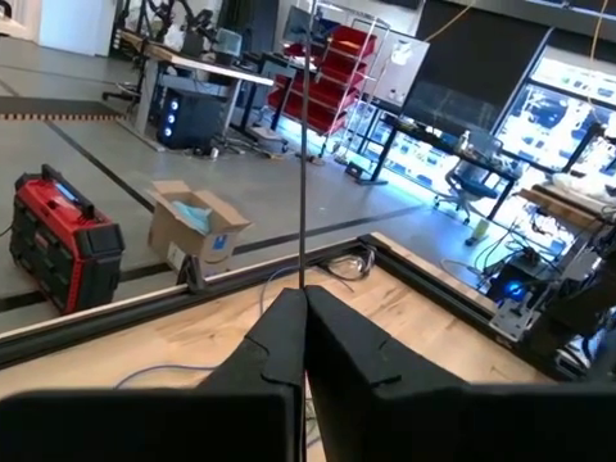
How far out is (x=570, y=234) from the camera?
200.0 cm

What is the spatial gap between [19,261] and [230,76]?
94.41 inches

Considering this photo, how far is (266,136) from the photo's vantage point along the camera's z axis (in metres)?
4.704

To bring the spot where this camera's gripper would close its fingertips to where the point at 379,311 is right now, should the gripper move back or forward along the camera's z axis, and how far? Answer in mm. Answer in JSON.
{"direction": "forward", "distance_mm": 590}

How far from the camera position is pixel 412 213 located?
4359 millimetres

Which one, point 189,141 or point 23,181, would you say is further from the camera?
point 189,141

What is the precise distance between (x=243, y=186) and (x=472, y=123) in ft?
9.064

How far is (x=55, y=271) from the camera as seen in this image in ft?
4.546

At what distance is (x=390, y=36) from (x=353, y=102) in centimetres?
79.8

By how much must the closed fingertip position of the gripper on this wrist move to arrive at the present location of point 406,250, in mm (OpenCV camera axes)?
(219, 25, 855)

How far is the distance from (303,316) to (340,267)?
2.284ft

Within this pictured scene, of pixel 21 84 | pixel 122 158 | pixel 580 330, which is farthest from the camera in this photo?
pixel 21 84

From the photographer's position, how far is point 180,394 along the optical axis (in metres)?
0.035

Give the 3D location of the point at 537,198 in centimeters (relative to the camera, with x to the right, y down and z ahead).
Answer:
(107.6, -15.4, 205.8)

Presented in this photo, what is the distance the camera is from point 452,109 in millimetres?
4745

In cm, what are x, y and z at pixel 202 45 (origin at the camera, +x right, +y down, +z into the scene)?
(-85.4, -148.9, 327.1)

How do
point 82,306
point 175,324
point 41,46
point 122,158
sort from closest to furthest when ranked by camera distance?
point 175,324 → point 82,306 → point 122,158 → point 41,46

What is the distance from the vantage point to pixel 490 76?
179.03 inches

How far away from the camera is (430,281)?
2.816 feet

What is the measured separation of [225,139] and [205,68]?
0.979 m

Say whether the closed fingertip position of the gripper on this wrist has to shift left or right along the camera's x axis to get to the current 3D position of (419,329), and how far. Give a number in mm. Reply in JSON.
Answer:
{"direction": "right", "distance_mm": 180}

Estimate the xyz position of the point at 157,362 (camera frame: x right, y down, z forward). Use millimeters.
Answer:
(-157, 137, 417)

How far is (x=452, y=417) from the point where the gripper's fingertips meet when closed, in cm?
7.3

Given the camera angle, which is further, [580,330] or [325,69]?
[325,69]

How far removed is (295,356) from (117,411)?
3.7 centimetres

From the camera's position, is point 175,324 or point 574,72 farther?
point 574,72

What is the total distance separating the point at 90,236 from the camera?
4.260 feet
